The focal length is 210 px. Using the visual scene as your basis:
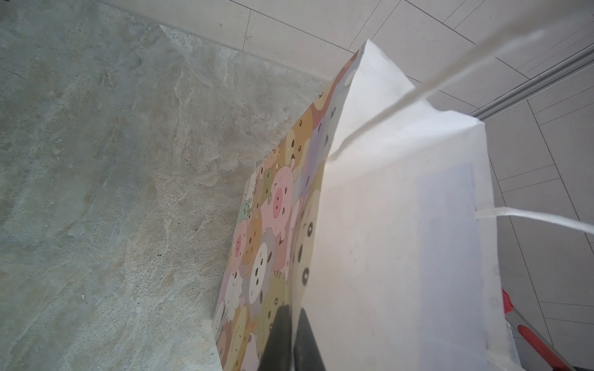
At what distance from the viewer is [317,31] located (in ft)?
1.51

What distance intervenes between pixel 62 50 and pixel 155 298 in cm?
38.2

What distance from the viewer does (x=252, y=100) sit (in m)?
0.43

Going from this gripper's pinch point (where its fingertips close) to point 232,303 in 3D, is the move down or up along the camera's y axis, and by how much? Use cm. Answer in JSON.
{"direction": "down", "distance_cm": 5.8}

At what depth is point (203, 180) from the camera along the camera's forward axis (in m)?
0.35

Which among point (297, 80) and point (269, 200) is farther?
point (297, 80)

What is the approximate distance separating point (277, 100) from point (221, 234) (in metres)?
0.30

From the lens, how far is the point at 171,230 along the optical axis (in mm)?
311

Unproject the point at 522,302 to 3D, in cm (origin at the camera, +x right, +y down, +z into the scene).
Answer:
(69.0, 28.7, 60.4)

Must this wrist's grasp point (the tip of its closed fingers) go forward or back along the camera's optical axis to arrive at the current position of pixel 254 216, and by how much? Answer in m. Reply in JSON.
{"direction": "forward", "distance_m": 0.143}

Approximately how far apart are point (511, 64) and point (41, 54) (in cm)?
100.1

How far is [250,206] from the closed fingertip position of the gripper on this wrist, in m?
0.19

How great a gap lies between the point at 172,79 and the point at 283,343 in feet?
1.46

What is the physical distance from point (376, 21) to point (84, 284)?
25.95 inches

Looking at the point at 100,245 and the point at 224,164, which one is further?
the point at 224,164

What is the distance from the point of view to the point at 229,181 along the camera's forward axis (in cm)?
36.6

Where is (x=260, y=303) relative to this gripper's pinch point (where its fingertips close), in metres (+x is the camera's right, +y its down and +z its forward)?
(-0.019, 0.023, 0.061)

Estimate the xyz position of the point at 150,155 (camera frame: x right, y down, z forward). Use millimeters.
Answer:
(-216, -62, 328)

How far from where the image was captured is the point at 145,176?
0.32 metres

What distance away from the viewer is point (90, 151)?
29.8cm

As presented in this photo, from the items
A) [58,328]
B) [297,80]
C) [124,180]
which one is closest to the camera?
[58,328]

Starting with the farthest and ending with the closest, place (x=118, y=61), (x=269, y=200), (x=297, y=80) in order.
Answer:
(x=297, y=80) > (x=118, y=61) > (x=269, y=200)

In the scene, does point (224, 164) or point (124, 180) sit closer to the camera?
point (124, 180)

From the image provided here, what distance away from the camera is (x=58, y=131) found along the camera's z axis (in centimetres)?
29.0

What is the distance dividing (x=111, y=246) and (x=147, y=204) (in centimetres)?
6.5

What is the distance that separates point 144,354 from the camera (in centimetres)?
26.1

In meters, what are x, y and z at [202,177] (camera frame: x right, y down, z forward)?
(-0.143, -0.031, 0.349)
